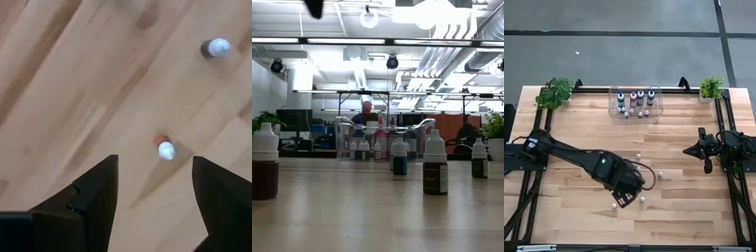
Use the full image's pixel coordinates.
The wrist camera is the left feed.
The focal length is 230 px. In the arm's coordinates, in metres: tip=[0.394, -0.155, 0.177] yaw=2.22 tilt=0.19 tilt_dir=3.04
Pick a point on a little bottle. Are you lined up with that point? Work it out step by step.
Little bottle: pixel (166, 148)
Where the gripper would land: (129, 114)
Offset right in the image ≈ 0.036 m
Offset up in the image ≈ -0.032 m
Image right, in the arm's axes = (cos(yaw), sin(yaw)) = (cos(2.22), sin(2.22)) = (-0.605, 0.797)
Image up, in the arm's axes = (-sin(yaw), cos(yaw)) = (-0.797, -0.605)
Move = offset right × image right + offset up × image up = 0.036 × (-0.605, 0.797) + (-0.032) × (-0.797, -0.605) = (0.004, 0.048) m
Goal = tip + move = (0.394, -0.155) + (0.004, 0.048) = (0.398, -0.107) m
Distance to move = √(0.004² + 0.048²) = 0.048 m
Lined up (within 0.02 m)? 0.048 ≥ 0.02, so no
